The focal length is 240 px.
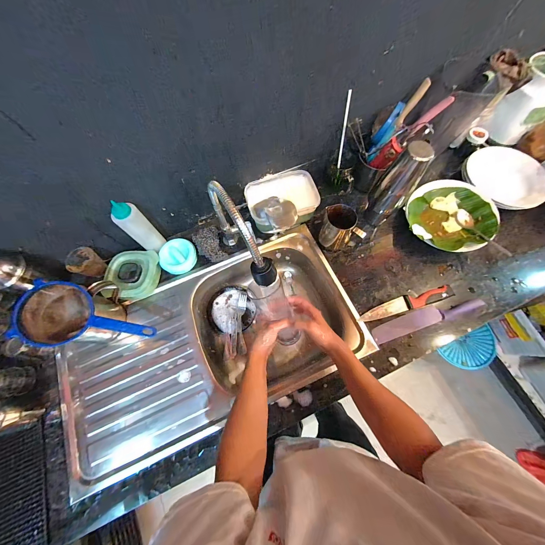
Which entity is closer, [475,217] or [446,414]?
[475,217]

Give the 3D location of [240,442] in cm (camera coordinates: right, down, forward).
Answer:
(-5.6, 29.2, 40.3)

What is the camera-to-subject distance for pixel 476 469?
0.29 meters

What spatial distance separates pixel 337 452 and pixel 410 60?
0.87 meters

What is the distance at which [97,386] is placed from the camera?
0.57 meters

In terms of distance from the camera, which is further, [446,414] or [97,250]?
[446,414]

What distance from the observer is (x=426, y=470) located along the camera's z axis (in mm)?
331

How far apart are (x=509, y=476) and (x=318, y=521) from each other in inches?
8.92

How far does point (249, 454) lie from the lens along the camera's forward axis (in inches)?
15.45

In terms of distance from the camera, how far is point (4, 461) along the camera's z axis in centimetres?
59.1

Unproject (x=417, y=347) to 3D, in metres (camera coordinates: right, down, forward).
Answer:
(0.363, 0.188, 0.589)

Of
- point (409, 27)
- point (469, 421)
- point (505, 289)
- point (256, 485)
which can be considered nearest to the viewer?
point (256, 485)

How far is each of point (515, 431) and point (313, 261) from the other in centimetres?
156.1

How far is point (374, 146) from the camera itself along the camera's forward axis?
0.68 meters

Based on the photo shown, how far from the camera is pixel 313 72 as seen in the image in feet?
1.67

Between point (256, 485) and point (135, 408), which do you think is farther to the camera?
point (135, 408)

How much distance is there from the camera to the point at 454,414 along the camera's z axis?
1324mm

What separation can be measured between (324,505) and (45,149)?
69.7cm

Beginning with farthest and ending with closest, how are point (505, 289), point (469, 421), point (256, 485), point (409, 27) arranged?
point (469, 421)
point (505, 289)
point (409, 27)
point (256, 485)

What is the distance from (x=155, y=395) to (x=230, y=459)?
279mm

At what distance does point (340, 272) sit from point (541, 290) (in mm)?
532

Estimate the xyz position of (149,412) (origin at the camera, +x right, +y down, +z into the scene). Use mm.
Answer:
(-289, 327, 552)

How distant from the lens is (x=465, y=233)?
0.65 metres
